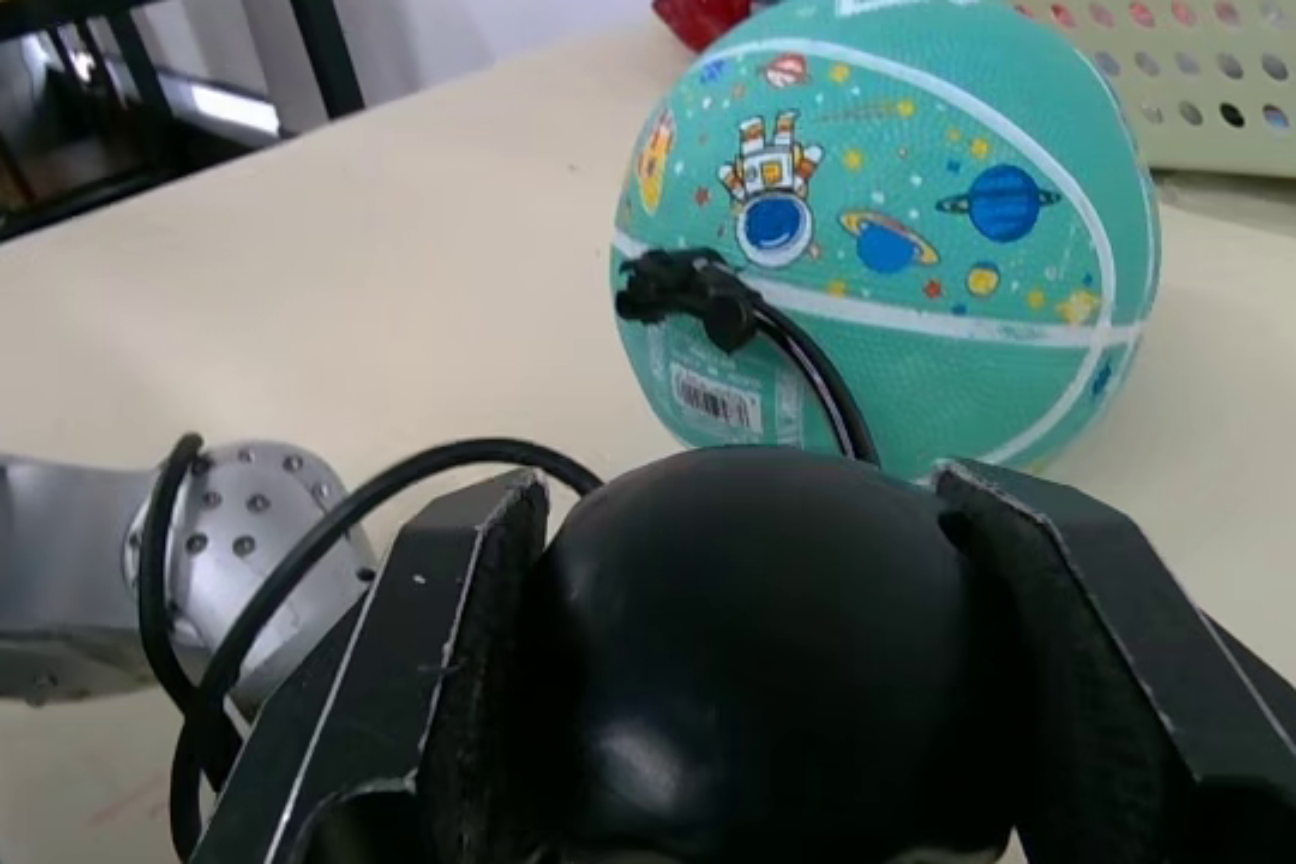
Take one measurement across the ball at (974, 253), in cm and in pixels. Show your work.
Actual span ≈ 13.9 cm
Endpoints: (694, 67), (1130, 356)
Span in the image = √((1130 − 694)² + (356 − 67)²) = 523 px
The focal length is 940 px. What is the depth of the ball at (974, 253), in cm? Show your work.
Depth = focal length × actual span / span in the image = 940 × 13.9 / 523 = 25.0 cm
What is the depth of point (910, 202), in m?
0.23
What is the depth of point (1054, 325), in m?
0.23
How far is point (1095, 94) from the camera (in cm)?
23.6
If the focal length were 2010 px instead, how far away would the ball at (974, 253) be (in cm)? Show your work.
Depth = focal length × actual span / span in the image = 2010 × 13.9 / 523 = 53.4 cm
